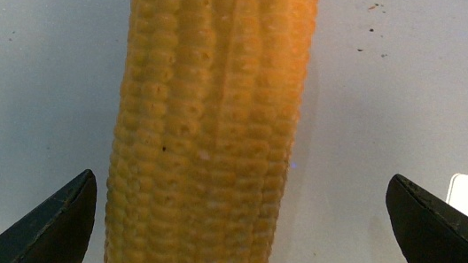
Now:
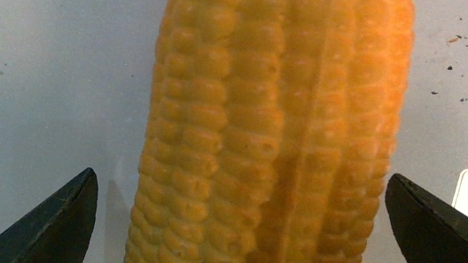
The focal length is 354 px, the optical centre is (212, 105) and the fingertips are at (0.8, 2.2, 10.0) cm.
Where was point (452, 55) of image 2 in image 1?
[372, 20]
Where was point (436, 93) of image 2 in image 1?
[362, 50]
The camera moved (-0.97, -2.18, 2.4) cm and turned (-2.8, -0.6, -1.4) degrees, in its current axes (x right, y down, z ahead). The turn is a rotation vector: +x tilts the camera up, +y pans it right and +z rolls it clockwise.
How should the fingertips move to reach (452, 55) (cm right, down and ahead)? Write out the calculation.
In image 1: (372, 20)
Lens distortion: small
Without the rotation = (372, 20) rotated by (2.8, 0.6, 1.4) degrees = (381, 5)
Shift in x = 381 - 452 = -71 px
Pixels from centre = 381 - 212 = 169 px
Depth = (focal length * move right - pixels from centre * move ahead) / shift = (354 * (-0.97) - 169 * 2.4) / (-71) = (-343.38 - 405.6) / (-71) = -748.98 / (-71) = 10.5 cm
Right of the camera = (x - centre x) * depth / focal length = (452 - 212) * 10.5 / 354 = 7.1 cm
Down from the camera = (y - centre y) * depth / focal length = (55 - 105) * 10.5 / 354 = -1.5 cm
From the fingertips = (right, down, depth) - fingertips = (7.1, -1.5, 10.5) - (0.8, 2.2, 10.0) = (6.3, -3.7, 0.5) cm
Between the fingers? no
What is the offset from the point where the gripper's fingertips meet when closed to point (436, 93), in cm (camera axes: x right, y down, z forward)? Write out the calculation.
In image 1: (362, 50)
Lens distortion: small
Without the rotation = (362, 50) rotated by (2.8, 0.6, 1.4) degrees = (369, 36)
Shift in x = 369 - 436 = -67 px
Pixels from centre = 369 - 212 = 157 px
Depth = (focal length * move right - pixels from centre * move ahead) / shift = (354 * (-0.97) - 157 * 2.4) / (-67) = (-343.38 - 376.8) / (-67) = -720.18 / (-67) = 10.7 cm
Right of the camera = (x - centre x) * depth / focal length = (436 - 212) * 10.7 / 354 = 6.8 cm
Down from the camera = (y - centre y) * depth / focal length = (93 - 105) * 10.7 / 354 = -0.4 cm
From the fingertips = (right, down, depth) - fingertips = (6.8, -0.4, 10.7) - (0.8, 2.2, 10.0) = (6.0, -2.6, 0.7) cm
Between the fingers? no
